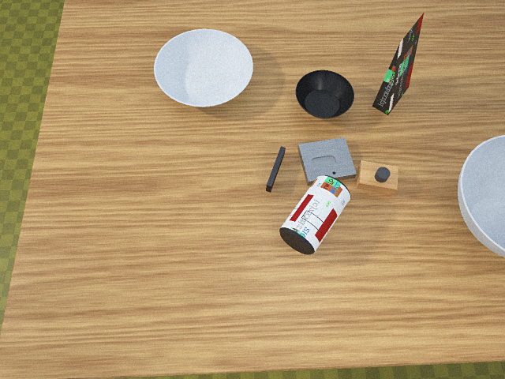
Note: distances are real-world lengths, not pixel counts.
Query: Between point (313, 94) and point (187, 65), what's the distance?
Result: 10.2 inches
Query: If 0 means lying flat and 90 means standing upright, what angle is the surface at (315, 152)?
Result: 1°
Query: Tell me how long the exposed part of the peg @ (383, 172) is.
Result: 0.6 inches
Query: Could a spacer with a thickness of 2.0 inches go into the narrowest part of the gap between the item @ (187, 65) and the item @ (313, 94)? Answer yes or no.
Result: Yes
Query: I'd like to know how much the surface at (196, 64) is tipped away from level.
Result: 3°
